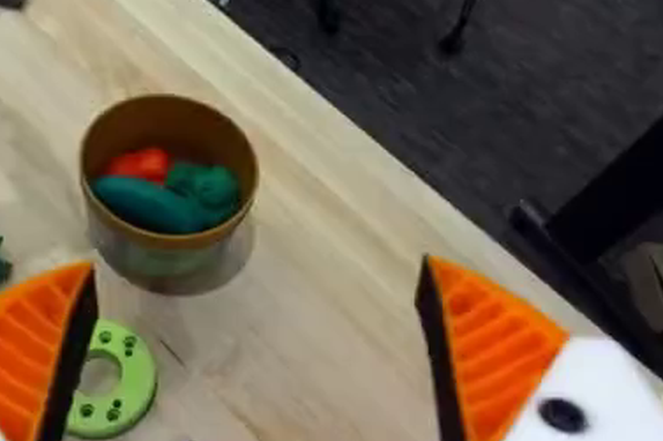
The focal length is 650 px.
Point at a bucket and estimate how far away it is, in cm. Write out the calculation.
Position in the image: (166, 122)
Edge pixels: (168, 96), (168, 276)
Size in pixels = 276 − 96 = 180 px
Physical size ≈ 14.9 cm
Depth = focal length × physical size / size in pixels = 650 × 14.9 / 180 = 53.8 cm
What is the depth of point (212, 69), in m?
0.696
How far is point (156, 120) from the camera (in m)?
0.548
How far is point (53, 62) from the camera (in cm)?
66.1
